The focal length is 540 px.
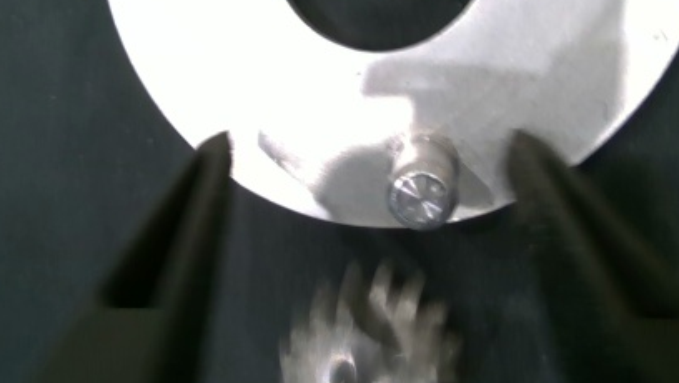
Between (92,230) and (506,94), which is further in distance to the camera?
(92,230)

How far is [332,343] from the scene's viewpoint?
13.9 cm

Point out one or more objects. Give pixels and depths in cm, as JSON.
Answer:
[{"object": "blurred gear", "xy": [376, 367], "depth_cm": 13.5}, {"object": "bare pin", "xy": [421, 185], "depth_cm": 11.2}]

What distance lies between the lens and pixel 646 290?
0.084m

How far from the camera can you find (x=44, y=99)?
143 millimetres

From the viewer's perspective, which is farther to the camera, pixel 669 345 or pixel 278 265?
pixel 278 265

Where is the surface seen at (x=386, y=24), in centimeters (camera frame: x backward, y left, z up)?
(-12.2, -1.1, 3.8)

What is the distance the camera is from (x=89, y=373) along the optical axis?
69mm

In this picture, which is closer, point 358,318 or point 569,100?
point 569,100

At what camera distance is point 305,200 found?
134 mm

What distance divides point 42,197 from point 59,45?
0.044 metres

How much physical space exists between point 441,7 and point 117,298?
0.291 feet

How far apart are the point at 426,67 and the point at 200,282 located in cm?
6.8

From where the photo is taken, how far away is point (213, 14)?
122 mm

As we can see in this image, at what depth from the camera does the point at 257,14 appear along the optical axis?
12.0 centimetres

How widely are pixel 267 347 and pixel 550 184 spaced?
0.091 meters

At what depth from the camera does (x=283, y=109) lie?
5.00 inches

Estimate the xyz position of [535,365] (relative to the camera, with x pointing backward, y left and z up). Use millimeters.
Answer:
(-143, -50, -45)
